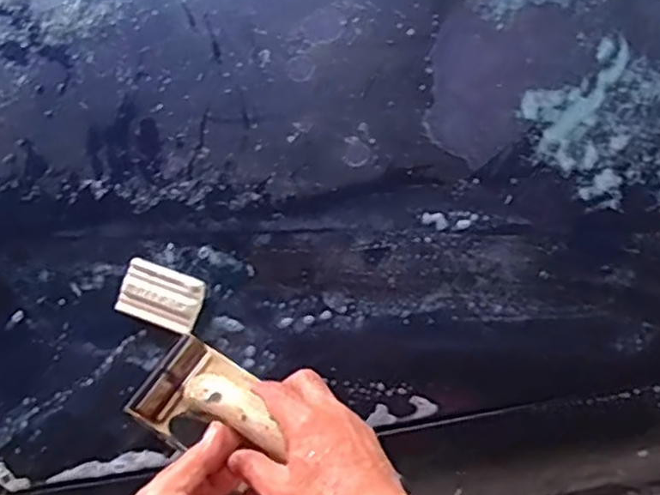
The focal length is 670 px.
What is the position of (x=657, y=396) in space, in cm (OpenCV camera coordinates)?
(29.3, 13.1, 61.2)

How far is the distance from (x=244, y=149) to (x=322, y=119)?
0.278ft

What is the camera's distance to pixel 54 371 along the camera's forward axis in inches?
27.26

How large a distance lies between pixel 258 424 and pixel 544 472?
33.2cm

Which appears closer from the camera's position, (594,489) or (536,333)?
(536,333)

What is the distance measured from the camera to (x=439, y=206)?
0.634 metres

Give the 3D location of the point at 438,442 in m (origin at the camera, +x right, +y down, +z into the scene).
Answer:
(0.099, 0.175, 0.635)

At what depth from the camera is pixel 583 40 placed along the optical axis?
0.650 m

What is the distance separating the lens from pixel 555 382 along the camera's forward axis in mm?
619

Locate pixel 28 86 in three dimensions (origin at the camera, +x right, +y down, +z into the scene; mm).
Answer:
(-331, -179, 718)

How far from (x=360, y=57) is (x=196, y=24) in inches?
7.23

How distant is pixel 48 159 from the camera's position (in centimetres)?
70.2

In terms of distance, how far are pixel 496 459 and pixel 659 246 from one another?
0.828 ft

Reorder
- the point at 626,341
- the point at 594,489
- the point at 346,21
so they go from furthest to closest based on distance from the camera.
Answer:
1. the point at 594,489
2. the point at 346,21
3. the point at 626,341

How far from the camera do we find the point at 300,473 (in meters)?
0.481

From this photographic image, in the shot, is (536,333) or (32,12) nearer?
(536,333)

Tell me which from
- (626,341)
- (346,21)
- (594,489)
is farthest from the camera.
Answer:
(594,489)

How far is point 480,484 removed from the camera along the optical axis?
70.0 centimetres

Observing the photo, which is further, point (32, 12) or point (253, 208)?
point (32, 12)

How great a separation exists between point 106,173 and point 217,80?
0.491 feet

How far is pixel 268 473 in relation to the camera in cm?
49.9

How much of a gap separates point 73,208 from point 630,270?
0.551 m

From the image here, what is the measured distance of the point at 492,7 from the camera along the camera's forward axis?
2.177ft
